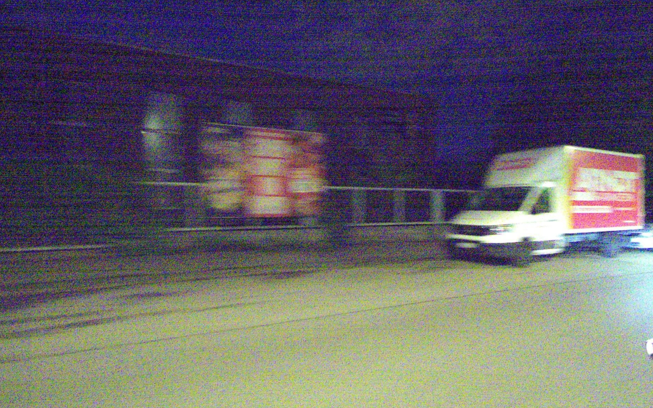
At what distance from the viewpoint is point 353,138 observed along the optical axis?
19.1 m

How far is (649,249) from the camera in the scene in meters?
12.4

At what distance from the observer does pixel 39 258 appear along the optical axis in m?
7.43

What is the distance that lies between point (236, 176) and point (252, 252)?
7.48 feet

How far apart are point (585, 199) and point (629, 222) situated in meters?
2.81

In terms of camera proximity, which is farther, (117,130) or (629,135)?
(629,135)

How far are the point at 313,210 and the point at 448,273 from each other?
4.83 meters

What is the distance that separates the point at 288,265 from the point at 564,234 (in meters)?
8.59

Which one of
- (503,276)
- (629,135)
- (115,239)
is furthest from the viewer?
(629,135)

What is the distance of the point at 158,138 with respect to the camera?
14986 millimetres

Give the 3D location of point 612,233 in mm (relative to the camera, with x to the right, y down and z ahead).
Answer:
(9118, 906, 10900)

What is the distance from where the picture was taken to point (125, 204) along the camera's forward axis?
8894mm

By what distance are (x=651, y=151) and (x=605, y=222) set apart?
9134mm

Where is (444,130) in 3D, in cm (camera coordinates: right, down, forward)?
(719, -429, 2091)

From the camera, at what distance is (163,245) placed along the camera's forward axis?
9.13m

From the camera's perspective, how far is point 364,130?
19.3 meters

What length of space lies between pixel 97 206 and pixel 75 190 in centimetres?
57

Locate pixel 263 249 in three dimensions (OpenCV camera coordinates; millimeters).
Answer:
(-1727, 1191, 9466)

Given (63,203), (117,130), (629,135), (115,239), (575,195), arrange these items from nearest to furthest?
(63,203) < (115,239) < (575,195) < (117,130) < (629,135)

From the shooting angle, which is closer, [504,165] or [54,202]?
[54,202]

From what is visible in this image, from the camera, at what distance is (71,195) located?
8075 mm

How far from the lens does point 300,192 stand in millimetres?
10824
